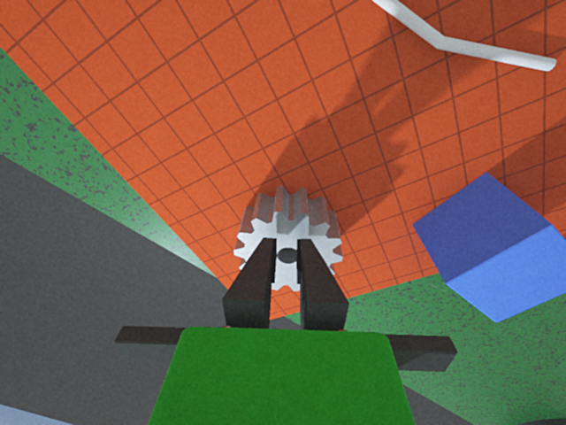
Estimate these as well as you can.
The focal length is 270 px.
### Compare the depth of the surface at (370, 323) and the surface at (87, 166); which is closer to the camera?
The nearer one is the surface at (87, 166).

### Between the surface at (113, 350) and the block located at (494, 249), what's the distance? A rough figure will do.
268 cm

### If I'm looking through this camera, how far away is the gear located at (289, 230)? A rough figure will do.
Roughly 13 cm.

